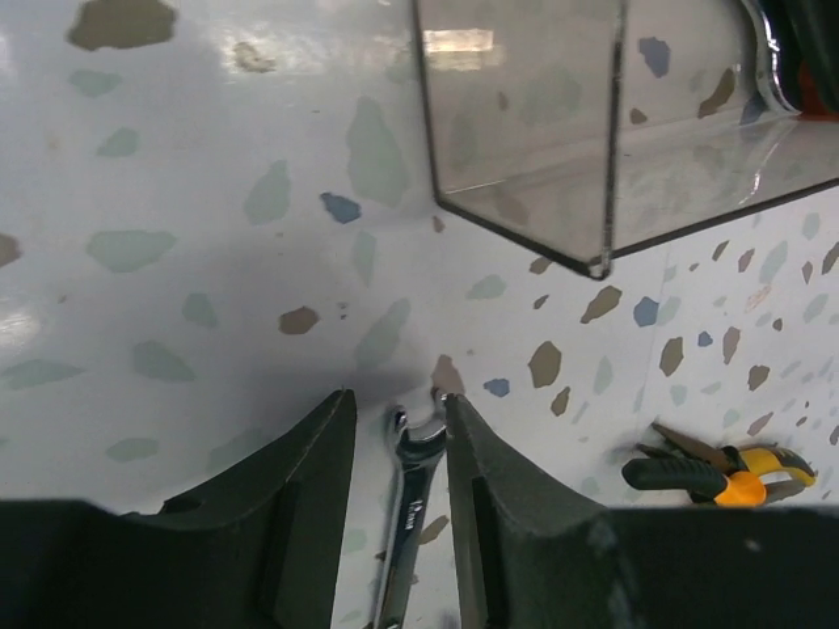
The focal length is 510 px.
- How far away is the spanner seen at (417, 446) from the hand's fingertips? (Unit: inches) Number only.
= 1.1
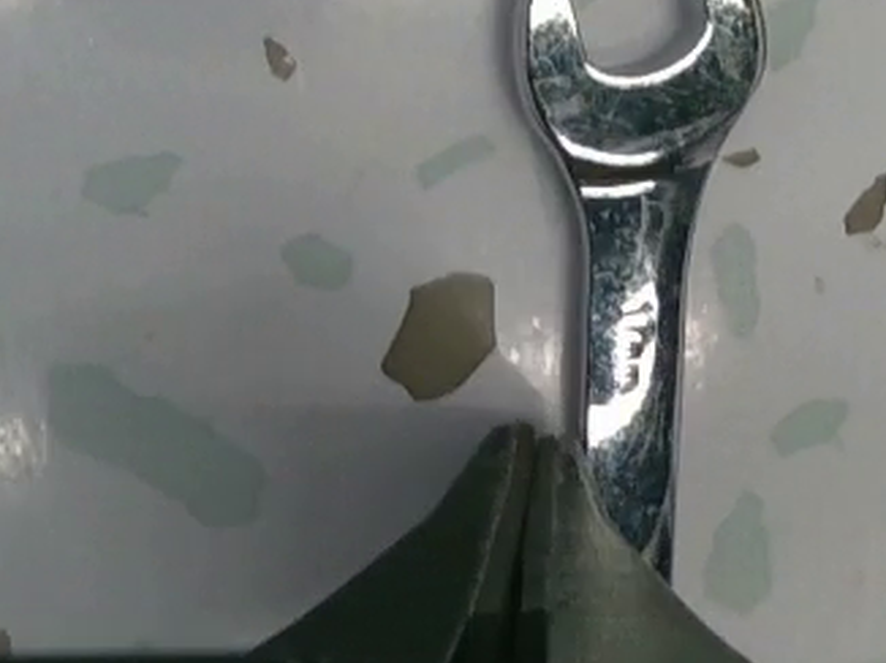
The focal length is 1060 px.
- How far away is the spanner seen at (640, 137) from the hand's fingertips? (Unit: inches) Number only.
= 1.8
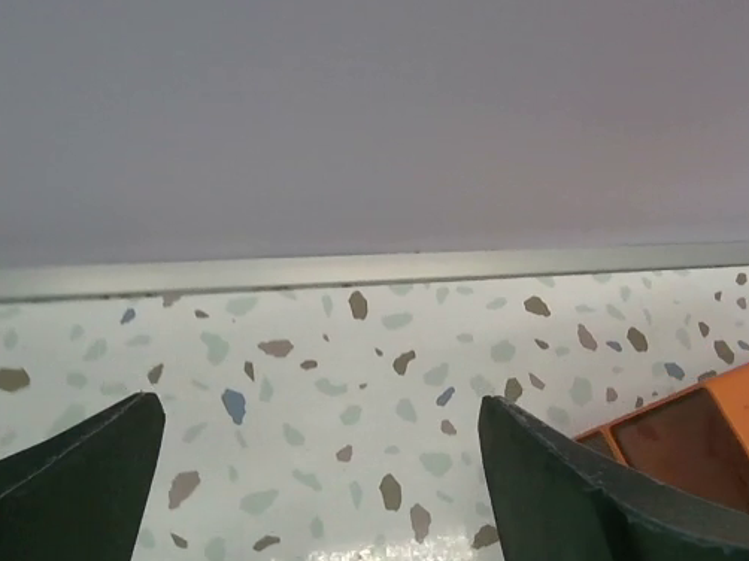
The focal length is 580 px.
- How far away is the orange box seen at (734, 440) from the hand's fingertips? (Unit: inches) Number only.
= 6.9
